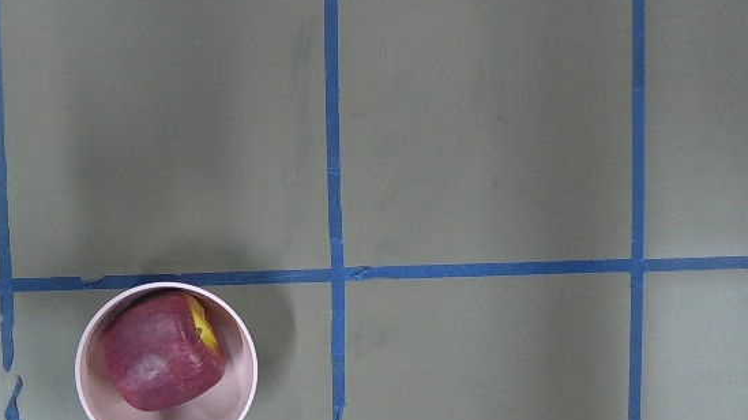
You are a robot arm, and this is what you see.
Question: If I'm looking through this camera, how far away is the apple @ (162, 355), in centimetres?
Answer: approx. 40.7 centimetres

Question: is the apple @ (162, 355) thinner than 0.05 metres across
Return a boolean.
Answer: false

